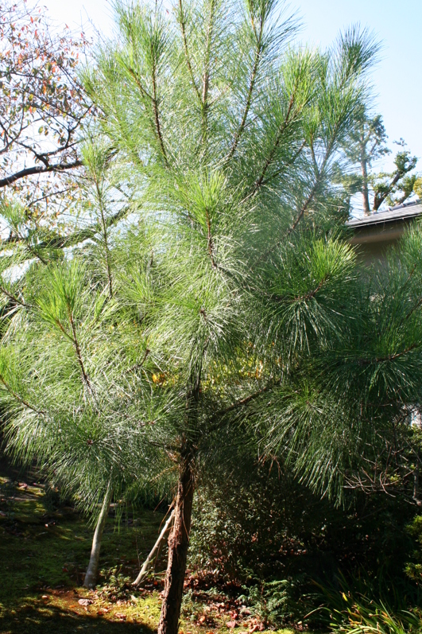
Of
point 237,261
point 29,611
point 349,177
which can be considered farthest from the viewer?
point 29,611

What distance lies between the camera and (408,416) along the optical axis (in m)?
3.27

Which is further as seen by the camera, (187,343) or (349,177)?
(349,177)

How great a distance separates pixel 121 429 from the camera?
9.06ft

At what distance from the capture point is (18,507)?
25.6 feet

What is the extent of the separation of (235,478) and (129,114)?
2648 mm

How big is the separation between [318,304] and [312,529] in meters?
3.86

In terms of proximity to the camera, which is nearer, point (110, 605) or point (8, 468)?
point (110, 605)

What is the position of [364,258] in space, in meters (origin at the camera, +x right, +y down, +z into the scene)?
(1.03, -0.39, 3.72)

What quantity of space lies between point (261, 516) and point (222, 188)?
395 centimetres

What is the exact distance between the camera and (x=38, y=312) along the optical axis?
2.99 m

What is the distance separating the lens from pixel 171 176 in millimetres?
3032

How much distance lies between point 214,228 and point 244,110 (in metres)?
0.96

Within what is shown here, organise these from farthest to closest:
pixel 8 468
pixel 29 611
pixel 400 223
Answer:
pixel 8 468, pixel 400 223, pixel 29 611

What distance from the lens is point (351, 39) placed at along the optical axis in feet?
10.5

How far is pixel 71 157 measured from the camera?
9.05m

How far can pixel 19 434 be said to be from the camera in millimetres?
2790

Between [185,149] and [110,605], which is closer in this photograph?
[185,149]

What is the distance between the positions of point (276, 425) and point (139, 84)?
2020mm

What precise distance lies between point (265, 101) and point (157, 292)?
4.09 ft

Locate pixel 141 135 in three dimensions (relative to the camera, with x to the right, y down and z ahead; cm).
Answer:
(-41, -105, 320)

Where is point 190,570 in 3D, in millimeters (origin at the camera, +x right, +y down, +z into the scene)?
(-228, 2805, 5923)

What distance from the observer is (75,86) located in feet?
29.3
